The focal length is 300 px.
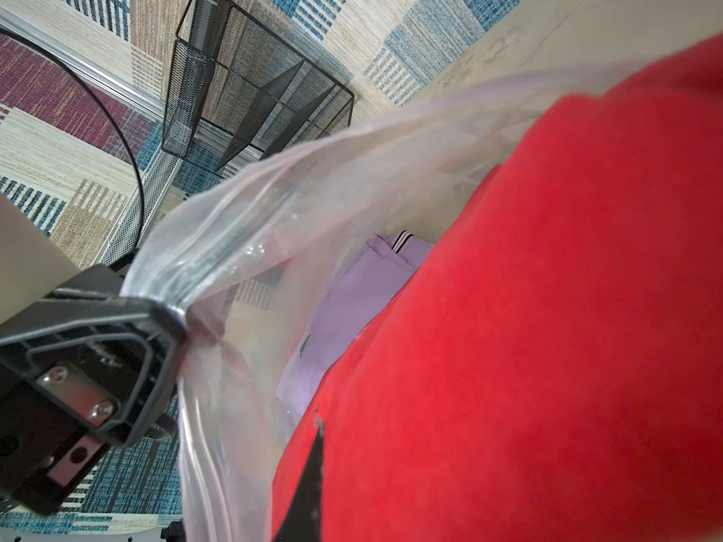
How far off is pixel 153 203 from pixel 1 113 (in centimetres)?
32.3

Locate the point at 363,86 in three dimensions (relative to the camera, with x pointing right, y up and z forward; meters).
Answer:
(0.004, 0.358, 0.631)

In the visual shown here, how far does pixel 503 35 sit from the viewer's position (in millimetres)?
452

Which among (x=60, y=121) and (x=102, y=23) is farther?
(x=60, y=121)

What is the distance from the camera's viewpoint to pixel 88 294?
0.398 ft

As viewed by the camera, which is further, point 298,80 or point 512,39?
point 298,80

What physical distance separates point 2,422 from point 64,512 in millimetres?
744

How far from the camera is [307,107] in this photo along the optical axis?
645 mm

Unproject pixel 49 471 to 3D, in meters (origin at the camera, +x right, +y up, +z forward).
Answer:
(-0.133, -0.080, 0.125)

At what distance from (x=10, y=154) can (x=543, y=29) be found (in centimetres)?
99.5

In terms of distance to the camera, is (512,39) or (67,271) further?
(512,39)

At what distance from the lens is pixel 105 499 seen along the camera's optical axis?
0.612 meters

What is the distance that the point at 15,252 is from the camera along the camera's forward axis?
12.8cm

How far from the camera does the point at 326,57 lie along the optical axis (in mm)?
594

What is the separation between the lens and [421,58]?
55.6 centimetres

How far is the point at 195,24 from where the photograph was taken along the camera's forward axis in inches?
20.86

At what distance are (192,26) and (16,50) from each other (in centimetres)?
47.1

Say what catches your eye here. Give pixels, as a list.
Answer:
- lilac trousers (371,281)
- red trousers (578,329)
